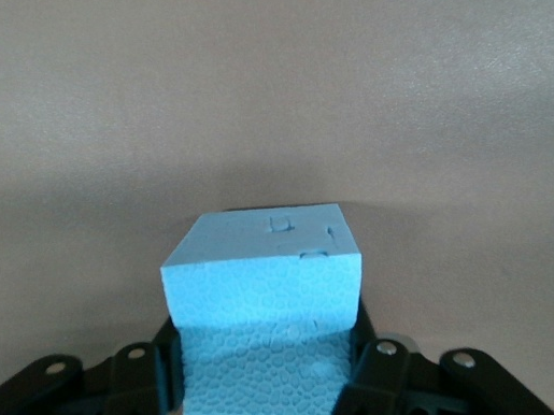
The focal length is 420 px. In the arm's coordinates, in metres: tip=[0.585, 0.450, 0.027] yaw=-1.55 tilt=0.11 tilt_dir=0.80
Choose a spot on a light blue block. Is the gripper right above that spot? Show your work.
Light blue block: at (265, 302)
Spot straight below the gripper: (272, 310)
Gap right in the picture ≈ 0.003 m
Gap up in the picture ≈ 0.019 m
Picture right, in the arm's axes = (cos(yaw), sin(yaw)) = (cos(-1.55), sin(-1.55)) = (0.021, -1.000)
Picture up, in the arm's axes = (-sin(yaw), cos(yaw)) = (1.000, 0.021)
Move = gap right · picture right + gap up · picture up = 0.003 · (0.021, -1.000) + 0.019 · (1.000, 0.021) = (0.019, -0.003) m
Goal = tip + move = (0.585, 0.450) + (0.019, -0.003) = (0.604, 0.447) m
Length of the move = √(0.019² + (-0.003)²) = 0.019 m
Lined up (within 0.02 m)? 0.019 < 0.02, so yes
